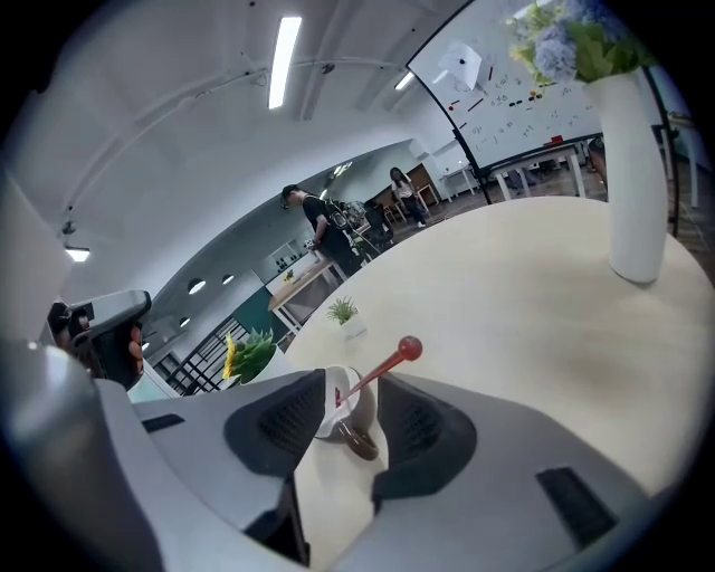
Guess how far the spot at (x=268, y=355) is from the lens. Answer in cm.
28.9
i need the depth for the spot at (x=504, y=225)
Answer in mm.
359
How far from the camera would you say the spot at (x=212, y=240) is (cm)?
212.5
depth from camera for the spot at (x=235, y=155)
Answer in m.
2.032
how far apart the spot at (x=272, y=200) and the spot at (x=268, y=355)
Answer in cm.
302.0
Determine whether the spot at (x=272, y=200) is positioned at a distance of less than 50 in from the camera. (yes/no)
No.
